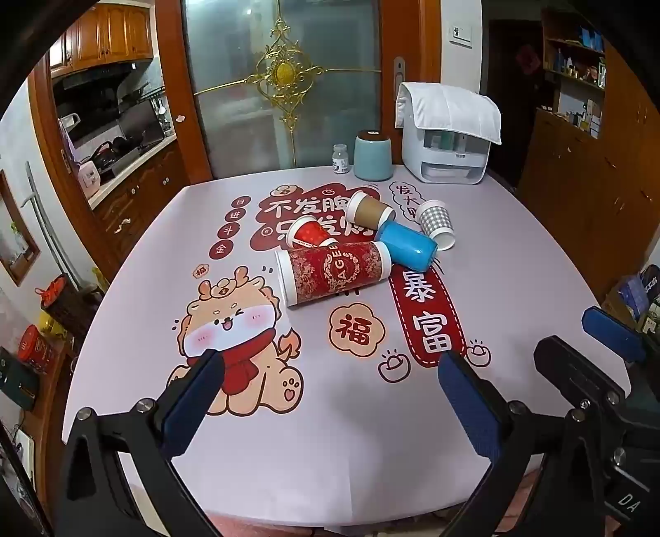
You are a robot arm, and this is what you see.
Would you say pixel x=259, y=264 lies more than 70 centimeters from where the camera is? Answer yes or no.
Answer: No.
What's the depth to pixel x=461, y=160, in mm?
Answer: Somewhere near 610 millimeters.
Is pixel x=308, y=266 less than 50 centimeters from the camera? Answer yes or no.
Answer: Yes.
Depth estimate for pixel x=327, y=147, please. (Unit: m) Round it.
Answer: About 0.80 meters from the camera.
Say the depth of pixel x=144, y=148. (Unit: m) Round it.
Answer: About 1.46 meters.
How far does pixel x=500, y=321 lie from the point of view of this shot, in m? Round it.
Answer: Approximately 0.35 meters.
